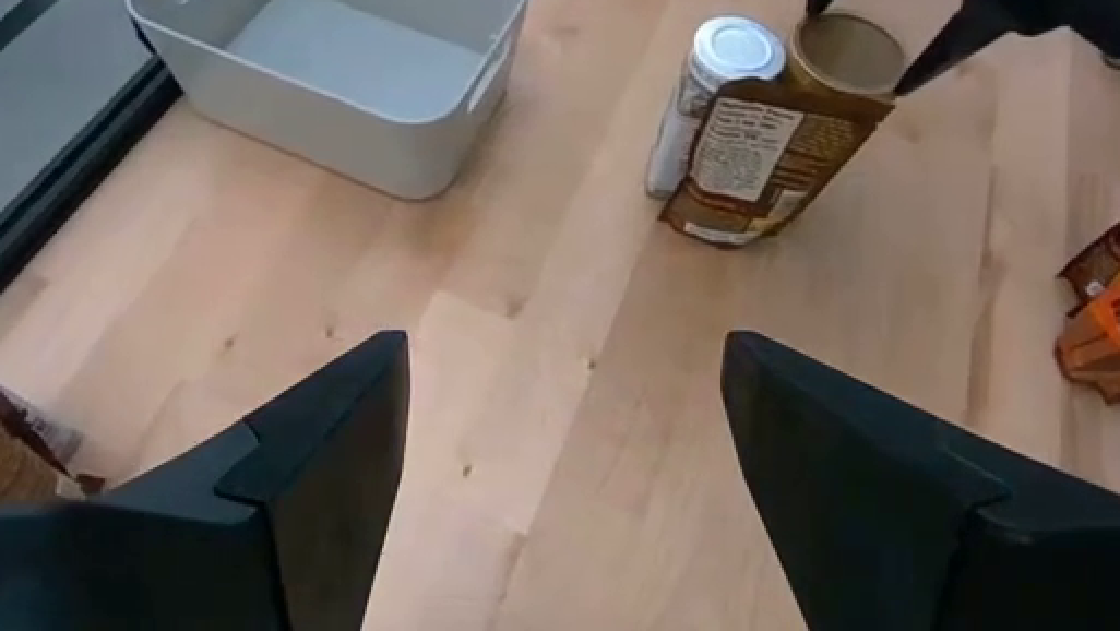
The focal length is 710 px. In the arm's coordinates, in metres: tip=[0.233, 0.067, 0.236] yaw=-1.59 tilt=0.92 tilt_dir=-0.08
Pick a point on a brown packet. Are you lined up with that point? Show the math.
Brown packet: at (1107, 256)
Spot straight below the gripper: (484, 588)
Error right in the picture ≈ 0.338 m
Error up in the picture ≈ 0.160 m
Picture right, in the arm's axes = (cos(yaw), sin(yaw)) = (cos(-1.59), sin(-1.59)) = (-0.019, -1.000)
Picture up, in the arm's axes = (-sin(yaw), cos(yaw)) = (1.000, -0.019)
Move = error right * picture right + error up * picture up = 0.338 * (-0.019, -1.000) + 0.160 * (1.000, -0.019) = (0.154, -0.341) m
Target = tip + move = (0.233, 0.067) + (0.154, -0.341) = (0.387, -0.274) m
Length of the move = sqrt(0.154^2 + (-0.341)^2) = 0.374 m
Lined up (within 0.02 m)? 0.374 >= 0.02, so no
